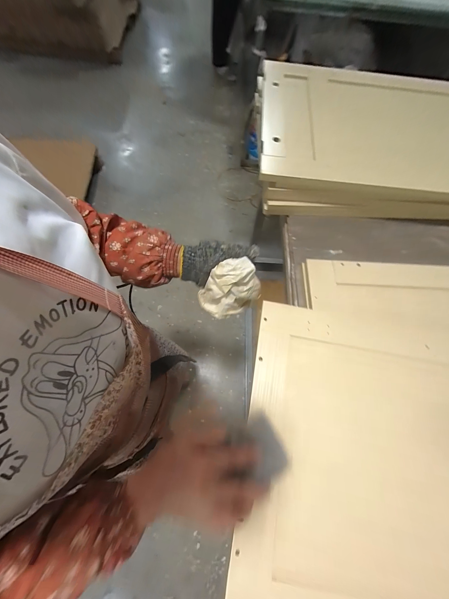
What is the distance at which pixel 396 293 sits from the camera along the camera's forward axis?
40.1cm

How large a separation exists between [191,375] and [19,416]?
1042 mm

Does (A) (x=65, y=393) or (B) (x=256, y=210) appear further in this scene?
(B) (x=256, y=210)

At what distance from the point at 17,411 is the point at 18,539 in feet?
0.484

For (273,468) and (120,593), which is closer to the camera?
(273,468)

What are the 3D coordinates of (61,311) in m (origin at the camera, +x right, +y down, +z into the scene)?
(-0.146, 0.011, 0.205)

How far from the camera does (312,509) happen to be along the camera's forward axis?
0.909 ft

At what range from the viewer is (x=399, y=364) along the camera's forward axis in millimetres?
339

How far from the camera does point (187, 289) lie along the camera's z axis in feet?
4.296

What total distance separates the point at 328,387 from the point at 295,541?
0.611ft

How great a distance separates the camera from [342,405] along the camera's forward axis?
0.320m

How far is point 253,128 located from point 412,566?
2.005 metres

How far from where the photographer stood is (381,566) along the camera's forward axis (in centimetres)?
25.2

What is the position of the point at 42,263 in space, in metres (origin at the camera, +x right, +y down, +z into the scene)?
(-0.148, -0.029, 0.187)

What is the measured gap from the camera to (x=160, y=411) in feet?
1.481

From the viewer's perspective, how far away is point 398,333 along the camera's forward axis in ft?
1.188

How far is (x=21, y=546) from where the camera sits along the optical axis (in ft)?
0.665

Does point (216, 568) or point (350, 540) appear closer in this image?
point (350, 540)

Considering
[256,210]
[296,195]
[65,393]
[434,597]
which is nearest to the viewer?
[65,393]

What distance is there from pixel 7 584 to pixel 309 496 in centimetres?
31.1

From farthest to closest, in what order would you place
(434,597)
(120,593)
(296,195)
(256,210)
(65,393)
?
1. (256,210)
2. (120,593)
3. (296,195)
4. (434,597)
5. (65,393)

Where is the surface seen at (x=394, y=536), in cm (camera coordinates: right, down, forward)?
(21.1, 29.3, 26.5)

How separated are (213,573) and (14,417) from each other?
1232 mm
